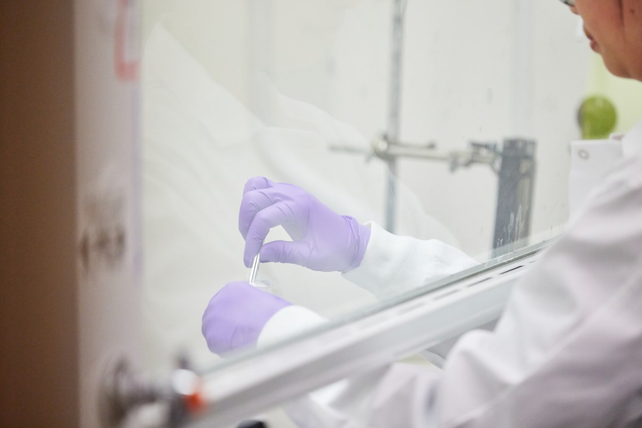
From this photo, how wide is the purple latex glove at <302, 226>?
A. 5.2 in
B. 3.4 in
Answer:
B.
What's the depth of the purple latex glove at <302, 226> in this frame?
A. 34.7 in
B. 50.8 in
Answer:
A.
